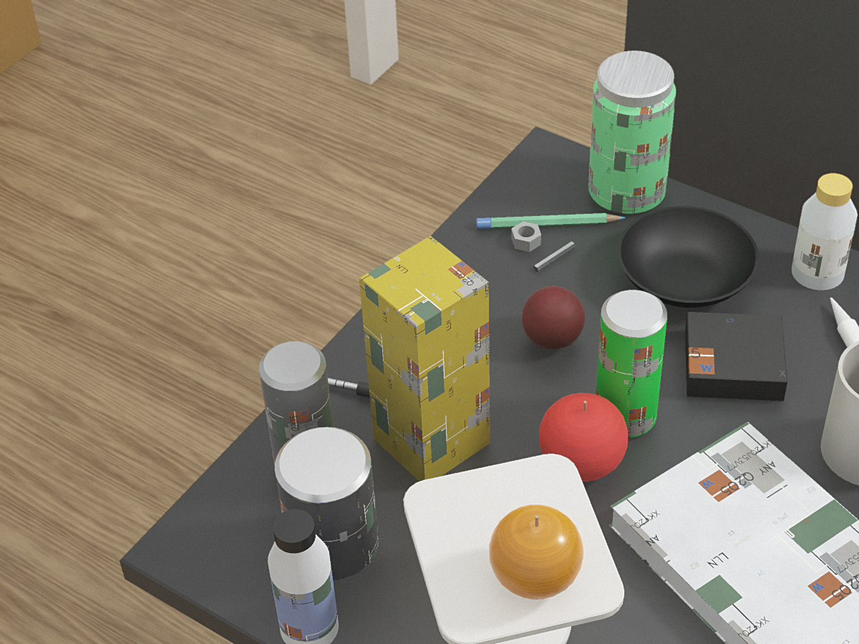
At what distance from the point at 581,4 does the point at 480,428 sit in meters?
2.007

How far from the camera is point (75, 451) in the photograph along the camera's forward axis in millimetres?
2430

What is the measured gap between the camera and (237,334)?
259.1 cm

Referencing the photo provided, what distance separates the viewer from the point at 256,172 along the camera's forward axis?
286.9cm

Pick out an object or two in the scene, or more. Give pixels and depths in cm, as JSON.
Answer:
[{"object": "can", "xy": [632, 357], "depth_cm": 128.8}]

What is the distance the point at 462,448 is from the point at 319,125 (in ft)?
5.571

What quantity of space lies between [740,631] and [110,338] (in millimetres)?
1598

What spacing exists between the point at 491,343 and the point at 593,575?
34.9 centimetres

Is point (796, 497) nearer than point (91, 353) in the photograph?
Yes

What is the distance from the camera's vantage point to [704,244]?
1517 millimetres

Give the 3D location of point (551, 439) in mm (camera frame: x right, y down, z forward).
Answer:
(100, 96, 1301)

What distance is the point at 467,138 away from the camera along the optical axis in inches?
114.81

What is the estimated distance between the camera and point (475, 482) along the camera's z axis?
1209mm

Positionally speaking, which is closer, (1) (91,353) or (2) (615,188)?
(2) (615,188)

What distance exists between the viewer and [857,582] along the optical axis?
1.225 meters

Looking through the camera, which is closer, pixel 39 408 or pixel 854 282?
pixel 854 282

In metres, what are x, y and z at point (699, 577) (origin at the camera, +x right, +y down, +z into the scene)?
(0.208, 0.197, 1.233)

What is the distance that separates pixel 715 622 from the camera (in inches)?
48.17
